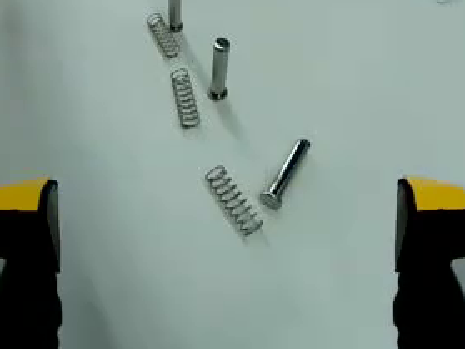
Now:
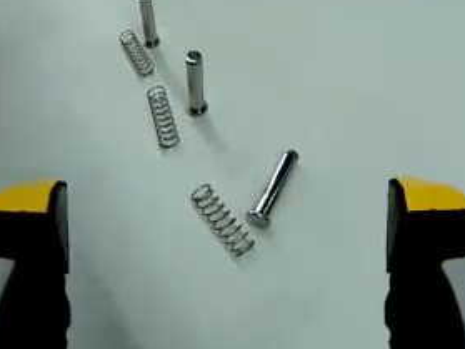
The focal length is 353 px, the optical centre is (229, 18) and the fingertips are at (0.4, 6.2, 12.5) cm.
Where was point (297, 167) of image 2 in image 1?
[308, 156]
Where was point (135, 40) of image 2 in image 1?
[162, 24]
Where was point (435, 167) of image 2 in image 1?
[439, 169]
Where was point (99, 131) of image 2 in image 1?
[122, 107]
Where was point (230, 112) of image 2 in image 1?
[249, 98]
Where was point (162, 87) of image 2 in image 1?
[186, 70]
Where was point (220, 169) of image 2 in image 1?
[235, 152]
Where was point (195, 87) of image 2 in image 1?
[219, 73]
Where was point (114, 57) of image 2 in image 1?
[140, 37]
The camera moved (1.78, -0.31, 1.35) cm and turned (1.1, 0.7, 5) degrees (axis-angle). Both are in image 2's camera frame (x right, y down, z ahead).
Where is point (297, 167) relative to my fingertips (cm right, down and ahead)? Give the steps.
Match in image 1: (308, 156)
Lens distortion: too large to triangulate
Estimated depth ≈ 23.2 cm
Right of the camera ≈ 4.9 cm
Down from the camera ≈ 10.6 cm
Offset = (right, down, depth) − fingertips = (4.9, 10.6, 23.2) − (0.4, 6.2, 12.5) = (4.5, 4.4, 10.7) cm
Between the fingers? no
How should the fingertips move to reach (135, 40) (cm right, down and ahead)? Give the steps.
Match in image 1: (162, 24)
Lens distortion: too large to triangulate
Estimated depth ≈ 32.5 cm
Right of the camera ≈ -8.9 cm
Down from the camera ≈ 2.1 cm
Offset = (right, down, depth) − fingertips = (-8.9, 2.1, 32.5) − (0.4, 6.2, 12.5) = (-9.3, -4.1, 20.0) cm
Between the fingers? no
